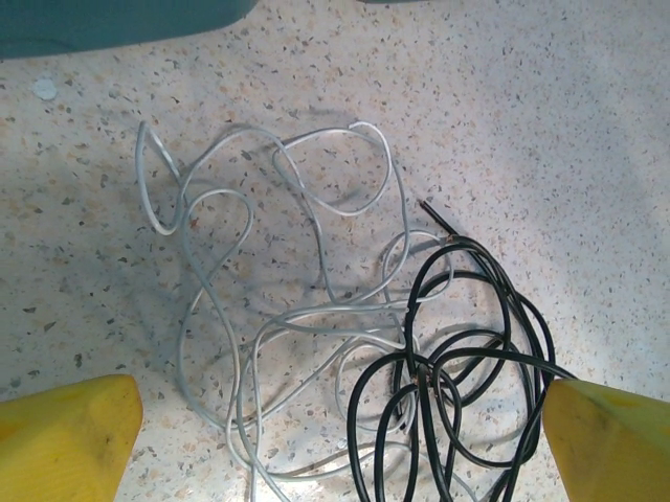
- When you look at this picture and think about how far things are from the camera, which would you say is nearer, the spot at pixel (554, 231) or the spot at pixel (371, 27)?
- The spot at pixel (371, 27)
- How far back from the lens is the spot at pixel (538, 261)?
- 24 cm
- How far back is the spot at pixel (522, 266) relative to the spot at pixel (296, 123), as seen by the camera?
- 5 cm
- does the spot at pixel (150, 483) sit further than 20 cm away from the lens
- No
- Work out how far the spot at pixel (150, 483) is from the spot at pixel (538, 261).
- 23 cm
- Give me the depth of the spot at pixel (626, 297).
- 28 cm
